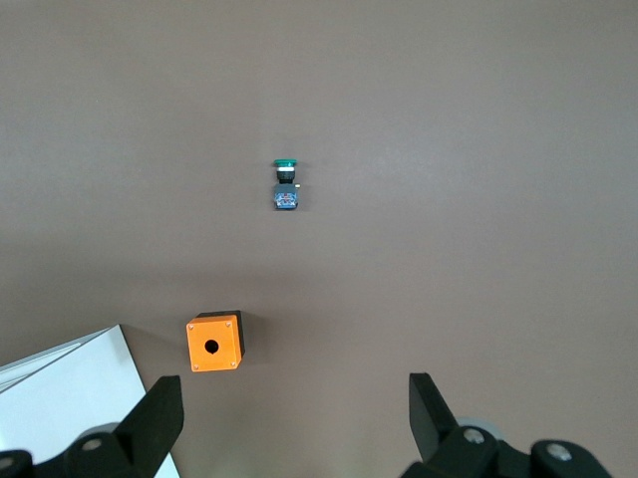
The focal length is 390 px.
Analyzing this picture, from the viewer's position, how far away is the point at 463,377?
0.657m

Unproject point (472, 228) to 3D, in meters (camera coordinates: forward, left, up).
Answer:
(0.635, -0.249, 0.020)

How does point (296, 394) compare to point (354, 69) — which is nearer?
point (354, 69)

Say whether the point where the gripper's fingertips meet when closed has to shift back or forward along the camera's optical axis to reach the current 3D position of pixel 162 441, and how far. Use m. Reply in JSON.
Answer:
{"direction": "back", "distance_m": 0.033}

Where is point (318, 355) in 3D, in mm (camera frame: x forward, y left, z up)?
(660, 5, -196)

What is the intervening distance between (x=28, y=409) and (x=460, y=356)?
0.608 m

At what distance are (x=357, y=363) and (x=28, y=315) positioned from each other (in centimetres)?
57.7

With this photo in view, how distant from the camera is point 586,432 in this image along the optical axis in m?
0.660

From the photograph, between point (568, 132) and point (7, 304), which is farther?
point (7, 304)

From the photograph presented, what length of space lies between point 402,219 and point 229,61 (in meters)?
0.381

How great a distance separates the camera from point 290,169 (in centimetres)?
60.9

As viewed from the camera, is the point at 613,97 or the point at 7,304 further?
the point at 7,304

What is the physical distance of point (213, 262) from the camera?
0.651m

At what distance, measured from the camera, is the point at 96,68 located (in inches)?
24.70

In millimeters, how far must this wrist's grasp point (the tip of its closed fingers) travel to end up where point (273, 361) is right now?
526

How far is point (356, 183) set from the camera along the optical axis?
0.633 metres

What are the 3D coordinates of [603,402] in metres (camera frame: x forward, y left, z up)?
(0.655, -0.483, -0.278)

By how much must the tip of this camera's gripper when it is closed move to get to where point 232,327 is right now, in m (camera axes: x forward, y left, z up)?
(0.435, 0.127, -0.075)

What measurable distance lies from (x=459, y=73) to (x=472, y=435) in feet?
2.066

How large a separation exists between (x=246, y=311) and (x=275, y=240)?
5.16 inches

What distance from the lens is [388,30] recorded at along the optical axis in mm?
611

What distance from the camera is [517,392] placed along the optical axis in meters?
0.657

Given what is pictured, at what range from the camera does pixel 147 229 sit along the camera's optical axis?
64.8 cm

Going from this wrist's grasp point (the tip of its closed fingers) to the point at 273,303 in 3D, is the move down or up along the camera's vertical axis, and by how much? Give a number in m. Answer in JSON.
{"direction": "down", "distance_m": 0.046}

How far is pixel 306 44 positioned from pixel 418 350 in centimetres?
53.8
